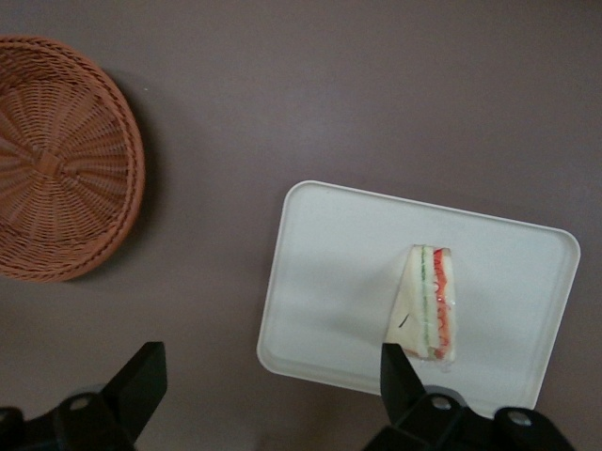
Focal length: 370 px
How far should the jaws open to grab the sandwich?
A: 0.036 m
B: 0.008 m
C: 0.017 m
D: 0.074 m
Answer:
D: 0.074 m
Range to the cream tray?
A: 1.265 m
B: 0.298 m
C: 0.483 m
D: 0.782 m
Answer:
C: 0.483 m
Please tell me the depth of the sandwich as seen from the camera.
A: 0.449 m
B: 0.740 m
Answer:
A: 0.449 m
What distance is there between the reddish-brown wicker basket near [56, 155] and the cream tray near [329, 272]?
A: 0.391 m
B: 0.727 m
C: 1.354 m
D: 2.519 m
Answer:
A: 0.391 m
